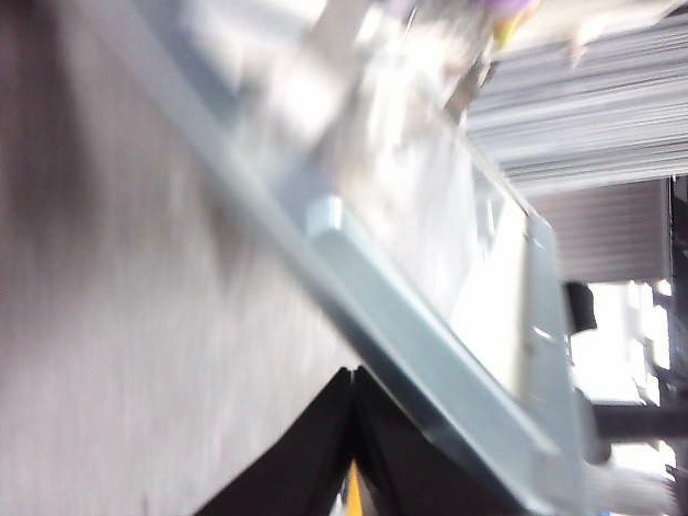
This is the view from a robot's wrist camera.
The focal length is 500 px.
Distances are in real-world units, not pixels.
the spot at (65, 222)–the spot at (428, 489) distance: 13 centimeters.
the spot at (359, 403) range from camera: 10 centimeters.
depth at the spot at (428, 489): 7 centimeters.
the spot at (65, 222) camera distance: 15 centimeters.
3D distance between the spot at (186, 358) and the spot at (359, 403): 11 centimeters.
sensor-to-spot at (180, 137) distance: 20 centimeters.
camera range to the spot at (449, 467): 7 centimeters.
